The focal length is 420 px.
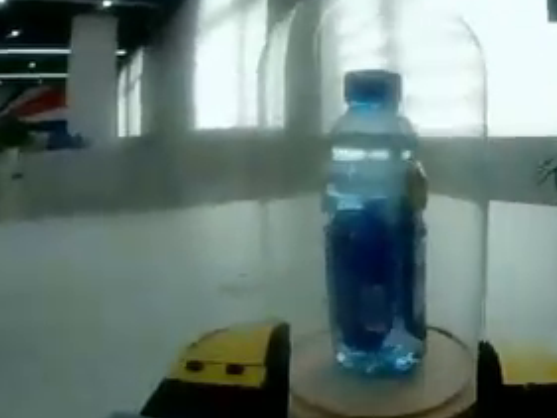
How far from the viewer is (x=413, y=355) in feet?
0.91

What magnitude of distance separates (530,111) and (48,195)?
1.60 metres

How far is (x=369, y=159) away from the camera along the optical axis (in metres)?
0.25

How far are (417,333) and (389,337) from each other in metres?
0.02

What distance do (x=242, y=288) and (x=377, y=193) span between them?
0.35 meters

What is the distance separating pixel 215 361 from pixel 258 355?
11mm

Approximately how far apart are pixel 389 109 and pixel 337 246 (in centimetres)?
9.4

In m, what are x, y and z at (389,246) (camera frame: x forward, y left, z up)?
(0.254, -0.068, -0.024)

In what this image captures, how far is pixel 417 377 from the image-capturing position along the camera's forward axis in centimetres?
27.1

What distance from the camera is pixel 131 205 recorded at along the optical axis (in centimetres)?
116.2

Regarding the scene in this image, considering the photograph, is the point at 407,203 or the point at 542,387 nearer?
the point at 542,387

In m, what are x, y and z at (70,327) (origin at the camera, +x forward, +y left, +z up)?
(0.438, 0.252, -0.141)

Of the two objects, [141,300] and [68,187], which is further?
[68,187]

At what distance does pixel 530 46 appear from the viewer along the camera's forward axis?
124.7 cm

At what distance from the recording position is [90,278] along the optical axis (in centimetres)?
62.0

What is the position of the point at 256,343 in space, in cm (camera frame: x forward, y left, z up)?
(10.5, 0.7, -3.4)

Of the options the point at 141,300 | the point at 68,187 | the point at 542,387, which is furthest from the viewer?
the point at 68,187

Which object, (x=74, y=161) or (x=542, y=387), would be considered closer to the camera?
(x=542, y=387)

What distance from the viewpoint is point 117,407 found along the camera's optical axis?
0.29 metres

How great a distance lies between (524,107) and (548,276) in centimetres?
112.7

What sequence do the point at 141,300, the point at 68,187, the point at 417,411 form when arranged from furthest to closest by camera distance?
the point at 68,187 > the point at 141,300 > the point at 417,411

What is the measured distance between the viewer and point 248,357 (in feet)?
0.32

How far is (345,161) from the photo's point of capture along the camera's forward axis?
0.852 ft
